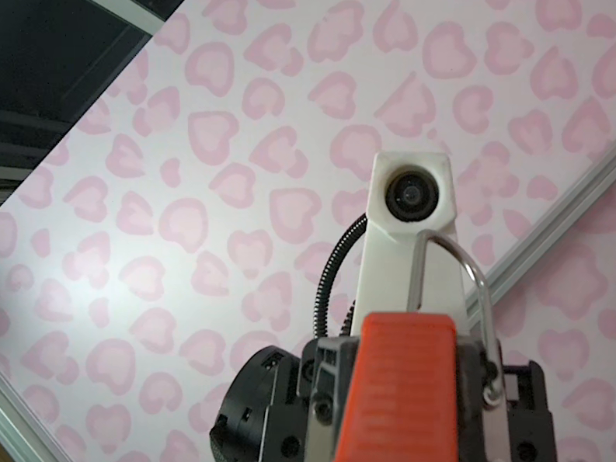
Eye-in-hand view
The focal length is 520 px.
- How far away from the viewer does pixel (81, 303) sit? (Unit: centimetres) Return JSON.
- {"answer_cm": 79.1}
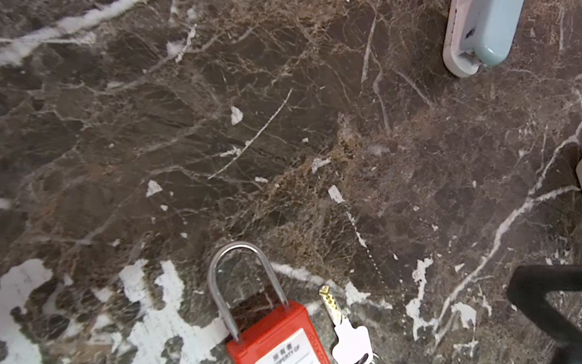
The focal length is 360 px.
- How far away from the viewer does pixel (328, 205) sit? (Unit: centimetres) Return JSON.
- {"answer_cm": 21.0}
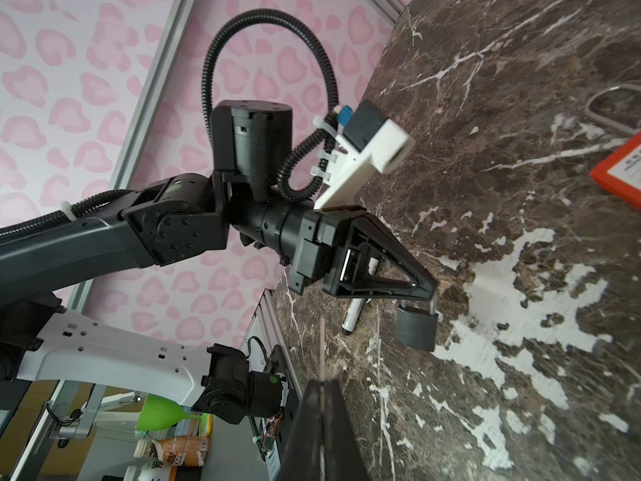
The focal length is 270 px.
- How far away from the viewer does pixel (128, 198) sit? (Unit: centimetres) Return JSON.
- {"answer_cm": 25.9}
